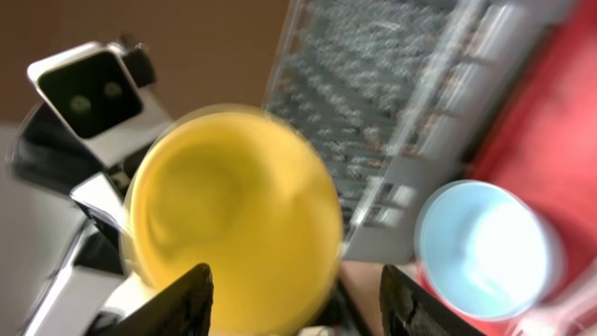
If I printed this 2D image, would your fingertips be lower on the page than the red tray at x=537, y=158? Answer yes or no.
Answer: yes
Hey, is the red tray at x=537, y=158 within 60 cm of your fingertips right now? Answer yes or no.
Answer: yes
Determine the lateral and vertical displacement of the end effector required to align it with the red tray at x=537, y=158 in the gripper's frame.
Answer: 21.8 cm to the right, 3.4 cm down
